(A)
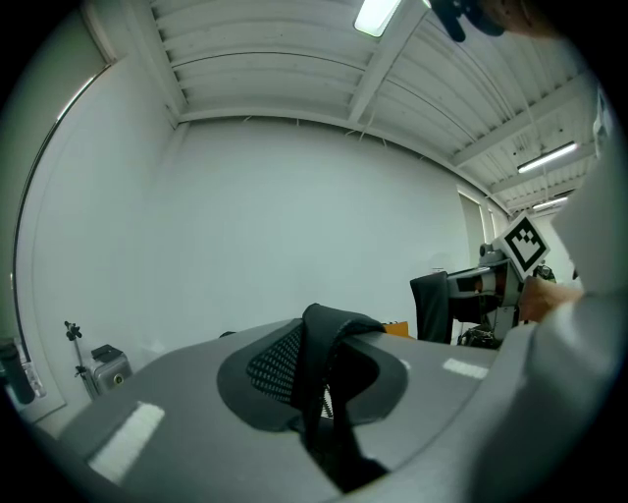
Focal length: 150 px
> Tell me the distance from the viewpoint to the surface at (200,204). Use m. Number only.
1.1
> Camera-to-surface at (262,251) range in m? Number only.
1.2
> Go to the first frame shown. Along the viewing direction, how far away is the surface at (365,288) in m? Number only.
1.3
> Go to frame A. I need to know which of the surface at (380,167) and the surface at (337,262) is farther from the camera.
surface at (380,167)
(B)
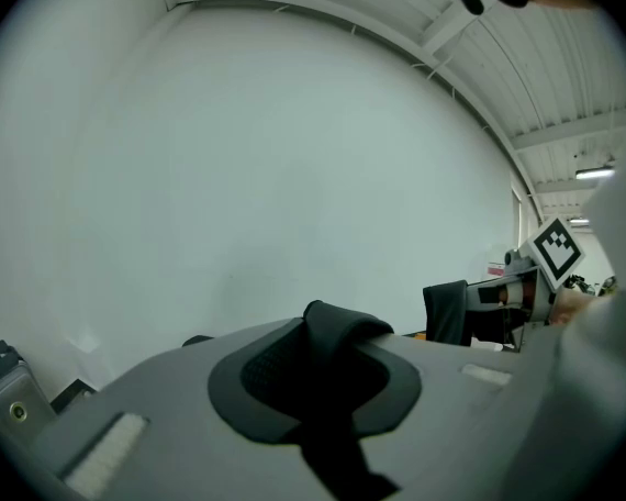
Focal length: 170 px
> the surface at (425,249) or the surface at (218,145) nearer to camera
surface at (218,145)
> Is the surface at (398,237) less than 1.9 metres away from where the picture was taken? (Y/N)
Y
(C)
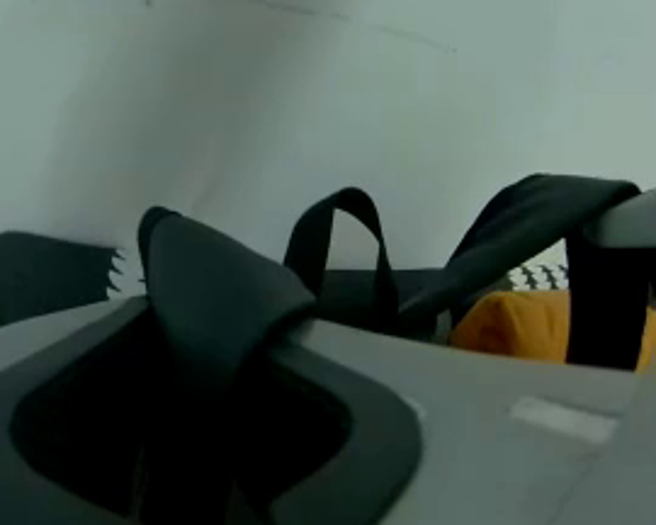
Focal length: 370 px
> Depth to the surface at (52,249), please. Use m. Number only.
0.3
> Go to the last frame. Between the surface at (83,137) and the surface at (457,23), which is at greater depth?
surface at (457,23)
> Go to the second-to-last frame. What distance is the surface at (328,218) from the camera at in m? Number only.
0.7
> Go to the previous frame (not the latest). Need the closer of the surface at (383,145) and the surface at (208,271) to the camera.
surface at (208,271)
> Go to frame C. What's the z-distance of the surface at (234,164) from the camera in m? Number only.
0.4
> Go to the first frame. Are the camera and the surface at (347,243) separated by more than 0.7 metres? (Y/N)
Y
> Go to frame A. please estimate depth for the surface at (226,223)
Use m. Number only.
1.1
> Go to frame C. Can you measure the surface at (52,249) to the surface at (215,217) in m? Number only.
0.2
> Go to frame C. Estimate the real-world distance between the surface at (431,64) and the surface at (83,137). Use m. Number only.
0.4
